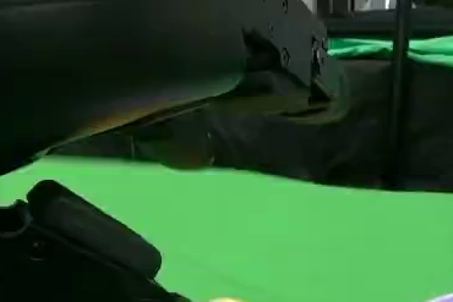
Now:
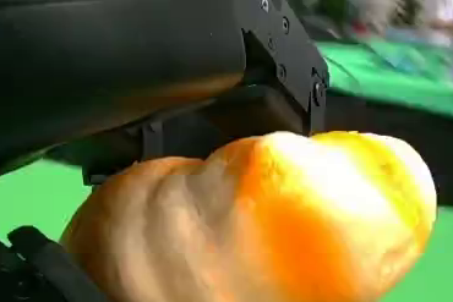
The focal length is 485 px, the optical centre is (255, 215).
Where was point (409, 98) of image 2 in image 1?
out of view
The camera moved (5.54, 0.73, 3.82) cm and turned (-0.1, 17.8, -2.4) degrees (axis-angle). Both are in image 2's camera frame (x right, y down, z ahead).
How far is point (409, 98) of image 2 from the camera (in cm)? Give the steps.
In image 1: out of view, so can't triangulate
Depth: about 79.6 cm
